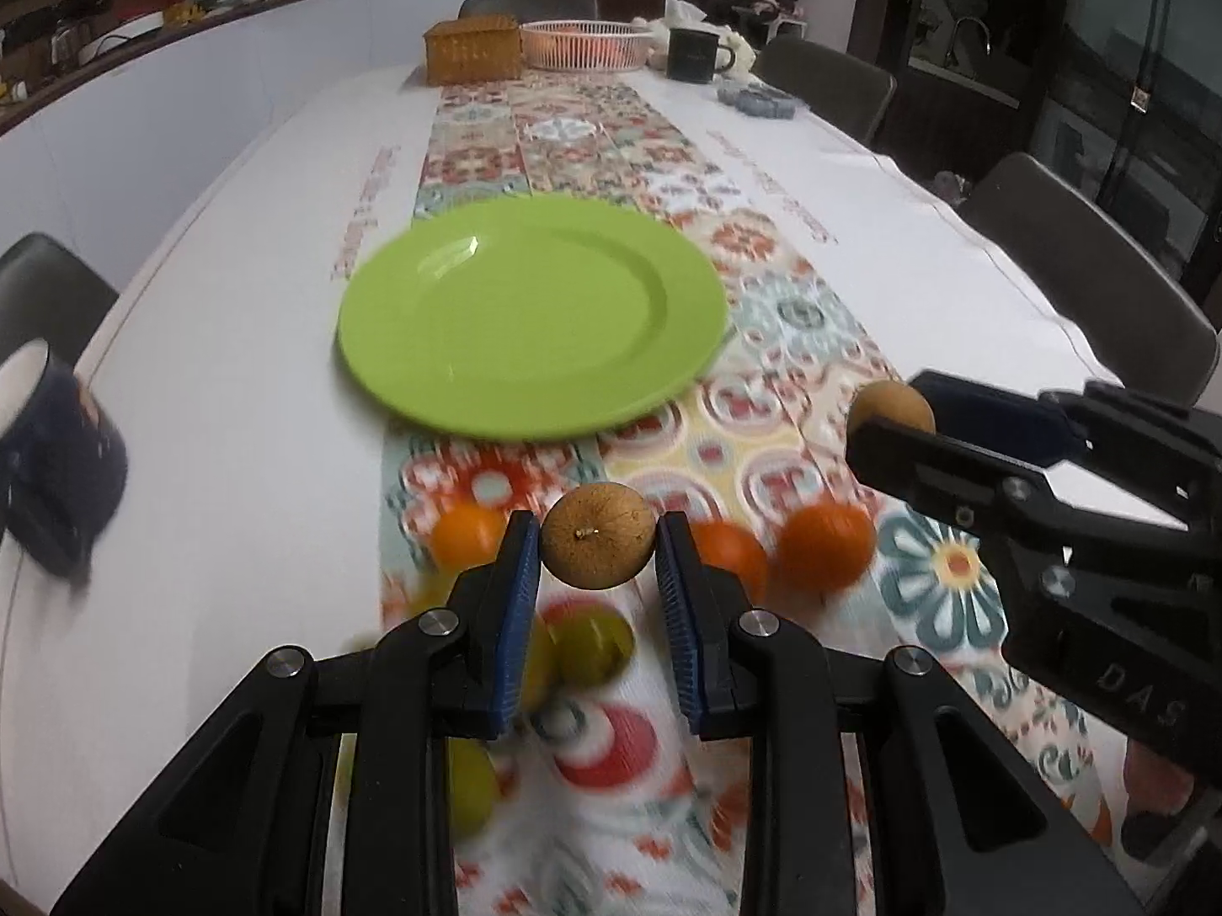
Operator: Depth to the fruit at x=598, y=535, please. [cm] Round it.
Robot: 11
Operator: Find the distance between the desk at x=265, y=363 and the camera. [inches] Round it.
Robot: 10
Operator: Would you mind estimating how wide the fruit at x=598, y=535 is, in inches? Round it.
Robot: 1
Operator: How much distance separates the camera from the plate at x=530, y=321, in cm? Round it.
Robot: 29
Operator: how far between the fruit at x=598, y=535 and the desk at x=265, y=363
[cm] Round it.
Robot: 26
